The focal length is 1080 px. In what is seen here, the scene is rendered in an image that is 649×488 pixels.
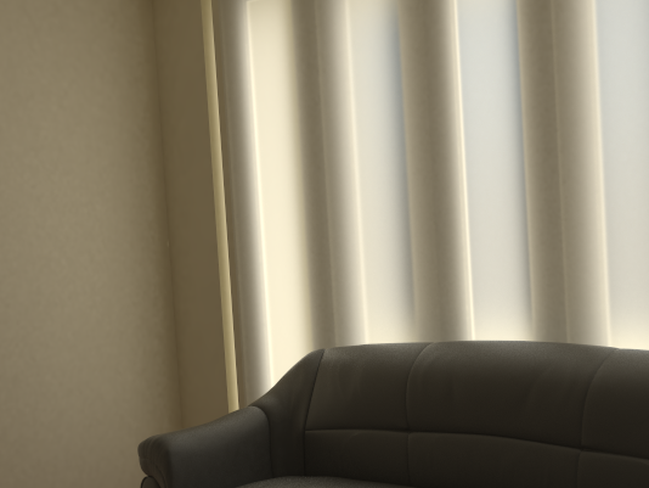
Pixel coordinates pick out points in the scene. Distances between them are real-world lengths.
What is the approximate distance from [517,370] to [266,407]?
1104 mm

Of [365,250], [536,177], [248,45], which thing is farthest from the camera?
[248,45]

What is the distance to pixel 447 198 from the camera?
4.19 meters

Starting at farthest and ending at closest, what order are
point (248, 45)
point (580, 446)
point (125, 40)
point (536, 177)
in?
point (125, 40) > point (248, 45) > point (536, 177) > point (580, 446)

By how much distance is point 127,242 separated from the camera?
202 inches

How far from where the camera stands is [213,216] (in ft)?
16.7

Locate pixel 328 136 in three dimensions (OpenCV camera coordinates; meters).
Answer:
(0.02, -0.45, 4.57)

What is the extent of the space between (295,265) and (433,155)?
0.87 meters

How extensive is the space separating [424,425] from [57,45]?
96.0 inches

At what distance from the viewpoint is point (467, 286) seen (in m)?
4.15

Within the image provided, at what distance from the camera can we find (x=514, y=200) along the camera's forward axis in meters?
4.00

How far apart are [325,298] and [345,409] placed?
2.36 feet

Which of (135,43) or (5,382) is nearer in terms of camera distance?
(5,382)

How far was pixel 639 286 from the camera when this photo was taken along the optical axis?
369cm

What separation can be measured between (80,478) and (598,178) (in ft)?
8.76

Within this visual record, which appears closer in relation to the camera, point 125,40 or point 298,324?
point 298,324

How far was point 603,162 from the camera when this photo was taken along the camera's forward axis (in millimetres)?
3760

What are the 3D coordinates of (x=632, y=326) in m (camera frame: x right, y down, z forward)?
(1.06, 0.28, 3.72)

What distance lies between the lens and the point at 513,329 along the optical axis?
4.03 metres

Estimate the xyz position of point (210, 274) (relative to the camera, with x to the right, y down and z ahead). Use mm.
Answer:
(-543, 146, 5129)

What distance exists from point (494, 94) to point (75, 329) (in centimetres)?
217

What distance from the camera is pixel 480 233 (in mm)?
4103
